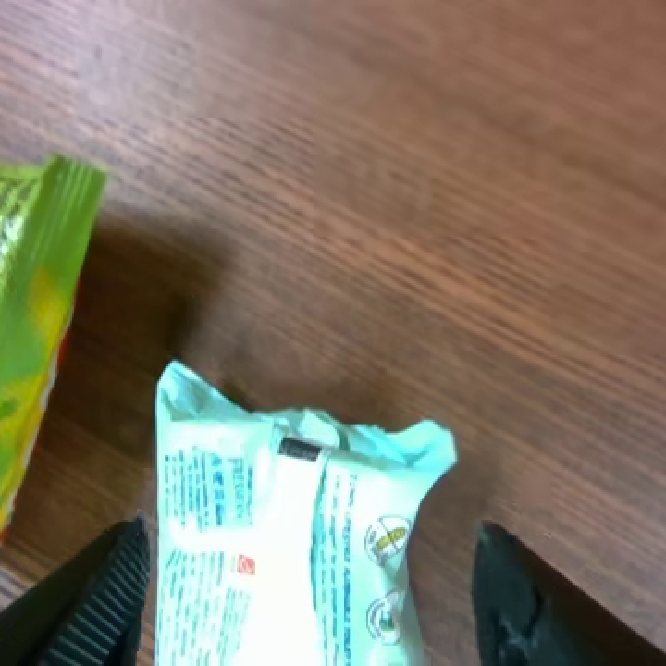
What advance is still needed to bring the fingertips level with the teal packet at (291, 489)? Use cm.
about 3.7cm
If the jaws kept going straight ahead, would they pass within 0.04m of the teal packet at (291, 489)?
yep
